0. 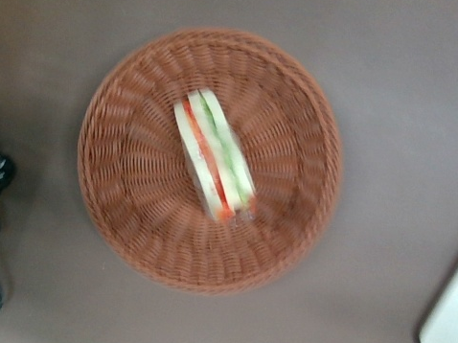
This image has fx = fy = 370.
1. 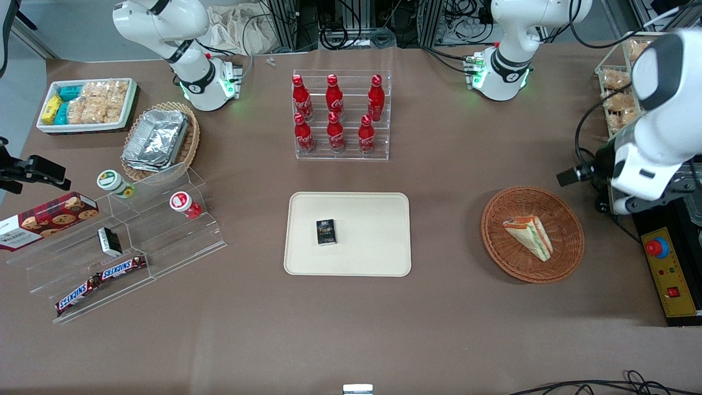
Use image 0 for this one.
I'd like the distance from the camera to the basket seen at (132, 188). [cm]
46.1
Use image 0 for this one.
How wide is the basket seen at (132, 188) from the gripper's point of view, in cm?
29.1
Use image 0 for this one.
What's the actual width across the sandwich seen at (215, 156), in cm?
5.4
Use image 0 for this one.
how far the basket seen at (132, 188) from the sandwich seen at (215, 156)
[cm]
14.1
